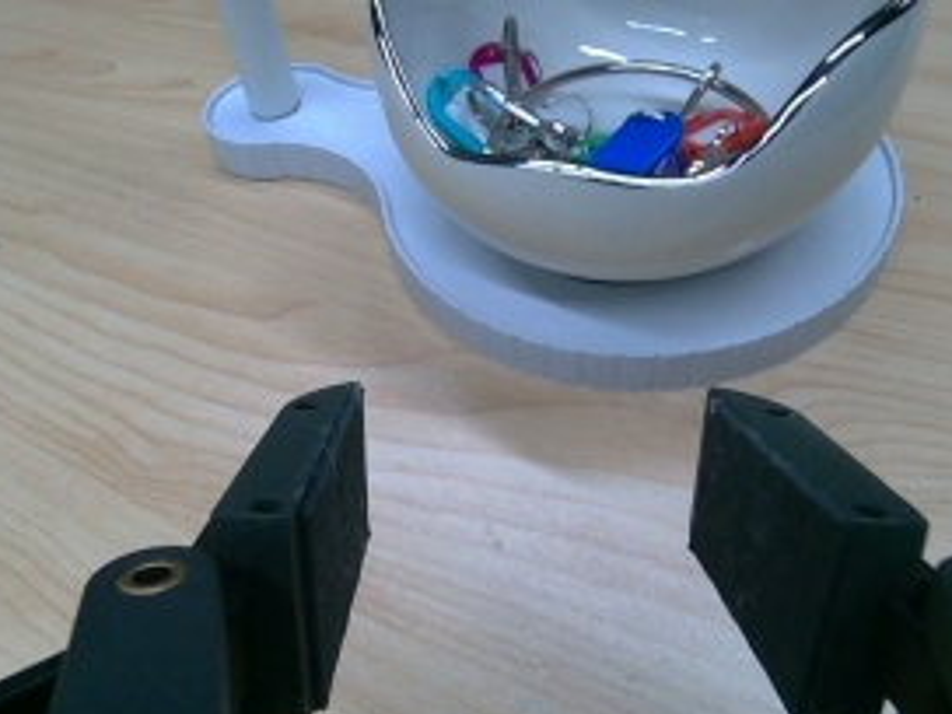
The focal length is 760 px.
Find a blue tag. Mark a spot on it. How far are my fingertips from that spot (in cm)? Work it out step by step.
Where the fingertips would meet: at (531, 464), depth ≈ 11.2 cm
Blue tag: at (638, 152), depth ≈ 20.9 cm
Ahead = object depth - fingertip depth = 20.9 - 11.2 = 9.7 cm
Right of the fingertips ≈ 3.7 cm
Down from the fingertips ≈ -8.0 cm
Distance = sqrt(ahead^2 + right^2 + down^2) = sqrt(9.7^2 + 3.7^2 + (-8.0)^2) = 13.1 cm
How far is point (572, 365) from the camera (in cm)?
21.5
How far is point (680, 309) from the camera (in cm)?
21.5
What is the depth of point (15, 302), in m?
0.270
